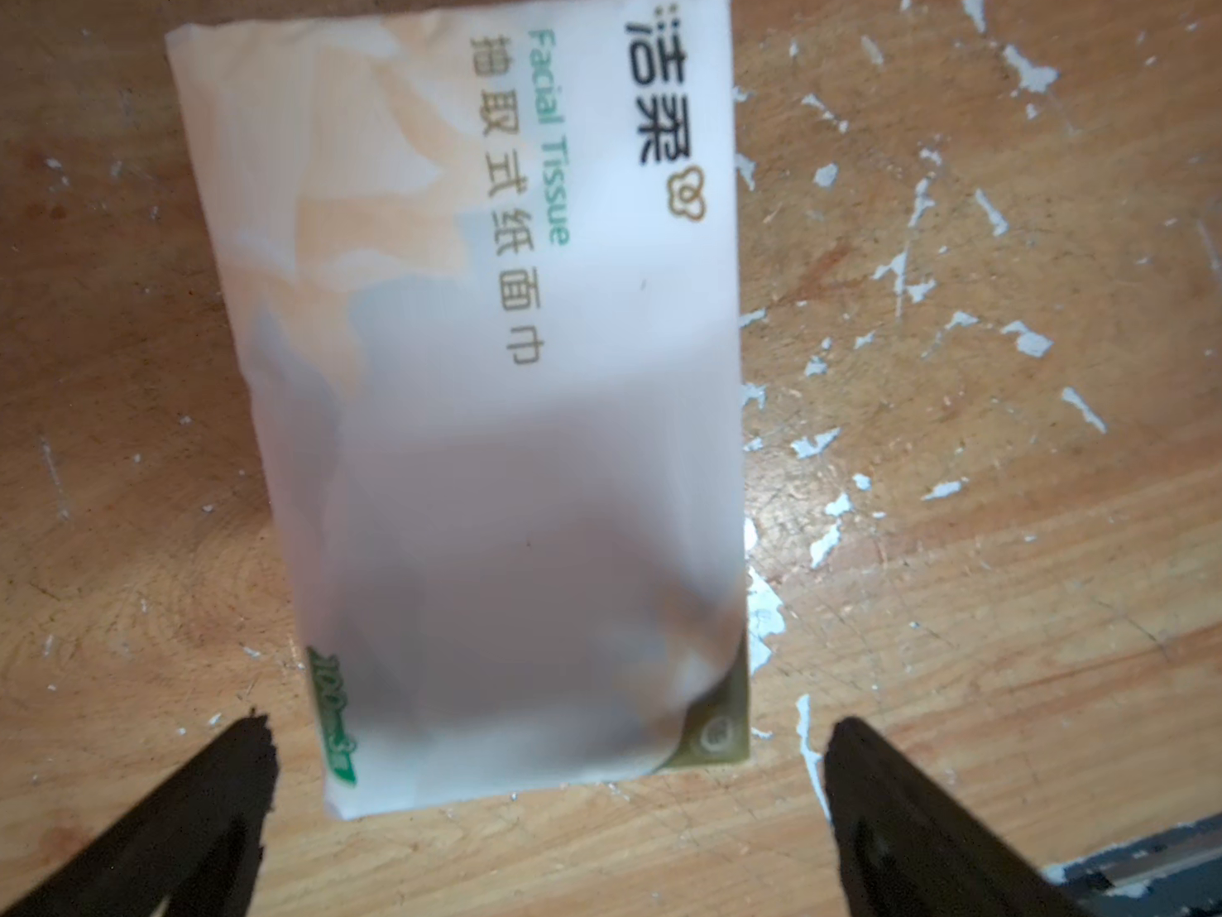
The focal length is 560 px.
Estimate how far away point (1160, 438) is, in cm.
16.3
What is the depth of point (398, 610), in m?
0.097
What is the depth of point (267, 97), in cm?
8.3
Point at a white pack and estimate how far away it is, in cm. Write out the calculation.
Pixel: (469, 180)
Edge pixels: (448, 10), (511, 790)
Size in pixels = sqrt((511 - 448)**2 + (790 - 10)**2) = 783 px
Actual size ~ 12.5 cm
Depth = focal length * actual size / size in pixels = 560 * 12.5 / 783 = 8.9 cm
